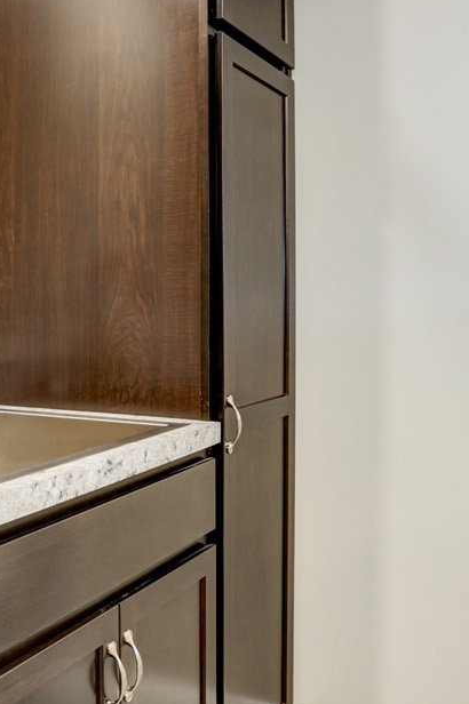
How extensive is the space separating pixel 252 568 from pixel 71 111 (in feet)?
3.58

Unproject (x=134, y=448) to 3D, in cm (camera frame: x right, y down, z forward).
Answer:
(-17, 16, 143)

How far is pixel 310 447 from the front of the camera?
86.5 inches

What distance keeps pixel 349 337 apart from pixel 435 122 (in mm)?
548

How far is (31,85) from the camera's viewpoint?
1872mm

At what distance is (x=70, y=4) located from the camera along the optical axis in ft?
5.95

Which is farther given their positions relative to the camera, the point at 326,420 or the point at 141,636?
the point at 326,420

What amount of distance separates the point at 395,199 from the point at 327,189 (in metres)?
0.17

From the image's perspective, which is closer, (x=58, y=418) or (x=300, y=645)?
(x=58, y=418)

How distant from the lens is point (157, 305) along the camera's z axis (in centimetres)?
177

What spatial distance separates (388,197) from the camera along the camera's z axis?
208 cm

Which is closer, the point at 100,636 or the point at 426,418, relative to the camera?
the point at 100,636

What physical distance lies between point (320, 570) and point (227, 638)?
46 cm

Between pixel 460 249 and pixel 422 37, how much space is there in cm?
51

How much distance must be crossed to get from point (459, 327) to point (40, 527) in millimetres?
1195

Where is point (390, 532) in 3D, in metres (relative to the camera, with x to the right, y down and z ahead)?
(0.37, 0.43, 2.13)

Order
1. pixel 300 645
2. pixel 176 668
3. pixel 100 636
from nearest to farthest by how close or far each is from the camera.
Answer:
pixel 100 636, pixel 176 668, pixel 300 645

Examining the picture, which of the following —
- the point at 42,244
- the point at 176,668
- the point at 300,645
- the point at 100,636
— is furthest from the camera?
the point at 300,645

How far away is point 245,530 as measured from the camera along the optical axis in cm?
191

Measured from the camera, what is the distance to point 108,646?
1.35m

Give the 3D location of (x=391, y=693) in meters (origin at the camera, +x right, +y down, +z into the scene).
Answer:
(0.38, 0.82, 2.15)

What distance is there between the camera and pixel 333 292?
2144mm

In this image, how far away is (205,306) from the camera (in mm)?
1741
